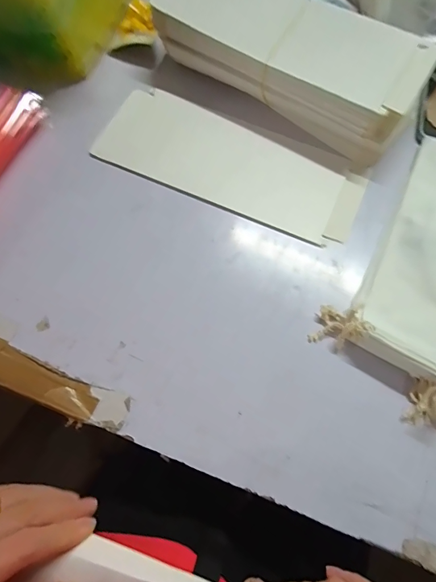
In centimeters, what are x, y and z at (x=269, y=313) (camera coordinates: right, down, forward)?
(5.7, 2.5, 40.1)

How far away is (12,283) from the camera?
16.16 inches

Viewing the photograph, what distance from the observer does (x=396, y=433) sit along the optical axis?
0.34 m

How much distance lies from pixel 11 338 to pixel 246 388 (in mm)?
248

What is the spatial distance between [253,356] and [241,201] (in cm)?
23.7

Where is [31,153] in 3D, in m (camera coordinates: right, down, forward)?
(-0.227, -0.166, 0.475)

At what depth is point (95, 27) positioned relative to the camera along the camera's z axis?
20.53 inches

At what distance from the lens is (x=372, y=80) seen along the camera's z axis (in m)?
0.43

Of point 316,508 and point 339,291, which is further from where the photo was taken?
point 339,291

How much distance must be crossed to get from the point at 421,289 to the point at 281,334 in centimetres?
15.8

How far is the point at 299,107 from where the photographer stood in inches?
18.74

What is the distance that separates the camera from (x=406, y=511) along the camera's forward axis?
312 mm

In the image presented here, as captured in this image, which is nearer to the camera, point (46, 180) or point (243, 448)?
point (243, 448)

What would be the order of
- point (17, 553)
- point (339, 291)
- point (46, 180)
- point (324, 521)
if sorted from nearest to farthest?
point (17, 553), point (324, 521), point (339, 291), point (46, 180)

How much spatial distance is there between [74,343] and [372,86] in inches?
17.34

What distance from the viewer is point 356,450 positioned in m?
0.34

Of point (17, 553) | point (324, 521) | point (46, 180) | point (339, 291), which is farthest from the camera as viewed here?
point (46, 180)

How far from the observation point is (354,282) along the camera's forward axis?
40.7 centimetres

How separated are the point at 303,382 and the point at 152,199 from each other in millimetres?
277

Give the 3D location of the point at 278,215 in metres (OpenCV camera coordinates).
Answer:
(0.084, -0.103, 0.508)

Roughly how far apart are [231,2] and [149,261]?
0.35 m

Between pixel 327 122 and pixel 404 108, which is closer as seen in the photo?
pixel 404 108

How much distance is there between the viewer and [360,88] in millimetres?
427
